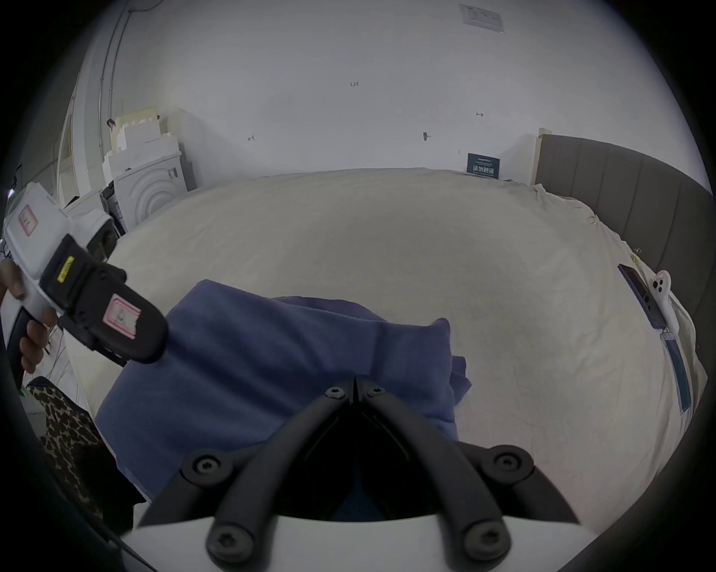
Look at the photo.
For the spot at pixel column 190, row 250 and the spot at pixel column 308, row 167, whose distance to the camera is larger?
The spot at pixel column 308, row 167.
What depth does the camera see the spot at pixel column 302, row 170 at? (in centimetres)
The camera is 105cm from the spot at pixel column 302, row 170.
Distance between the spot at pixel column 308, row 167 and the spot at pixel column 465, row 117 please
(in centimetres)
Around 87cm.
